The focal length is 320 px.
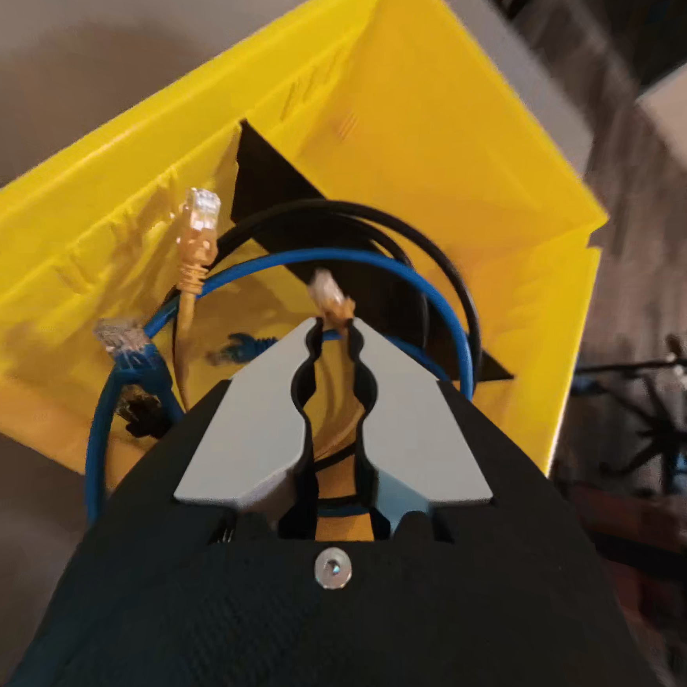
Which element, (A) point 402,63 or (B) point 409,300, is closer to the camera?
(B) point 409,300

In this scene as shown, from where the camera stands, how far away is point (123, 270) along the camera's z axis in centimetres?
13.4

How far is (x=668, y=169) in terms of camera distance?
288.9cm

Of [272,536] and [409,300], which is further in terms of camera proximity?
[409,300]

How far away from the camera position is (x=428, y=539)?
0.186 feet

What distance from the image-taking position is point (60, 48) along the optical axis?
183mm

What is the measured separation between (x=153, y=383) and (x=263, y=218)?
0.086 meters

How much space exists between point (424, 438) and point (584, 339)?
2059mm

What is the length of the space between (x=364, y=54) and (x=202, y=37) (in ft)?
0.392

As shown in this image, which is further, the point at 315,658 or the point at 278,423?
the point at 278,423

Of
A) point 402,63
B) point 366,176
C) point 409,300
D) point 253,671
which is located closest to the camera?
point 253,671

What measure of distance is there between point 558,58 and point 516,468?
3.299 metres

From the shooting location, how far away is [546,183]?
0.753 ft

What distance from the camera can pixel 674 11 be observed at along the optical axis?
2.466m

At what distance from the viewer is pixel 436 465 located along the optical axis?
7.1 cm

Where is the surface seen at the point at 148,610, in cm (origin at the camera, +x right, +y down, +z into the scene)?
(-2.8, 3.8, 4.4)

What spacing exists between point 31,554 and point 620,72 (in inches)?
172.77

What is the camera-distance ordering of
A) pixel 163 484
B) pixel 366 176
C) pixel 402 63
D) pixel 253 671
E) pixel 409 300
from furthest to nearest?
pixel 366 176
pixel 402 63
pixel 409 300
pixel 163 484
pixel 253 671

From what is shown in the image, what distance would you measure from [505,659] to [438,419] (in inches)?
1.85

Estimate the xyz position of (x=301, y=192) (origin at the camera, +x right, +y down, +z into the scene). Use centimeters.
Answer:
(-2.1, -7.4, 15.7)

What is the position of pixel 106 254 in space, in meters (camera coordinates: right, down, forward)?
(-0.090, -0.034, 0.118)

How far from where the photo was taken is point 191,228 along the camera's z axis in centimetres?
12.1

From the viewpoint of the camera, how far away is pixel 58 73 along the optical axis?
179mm
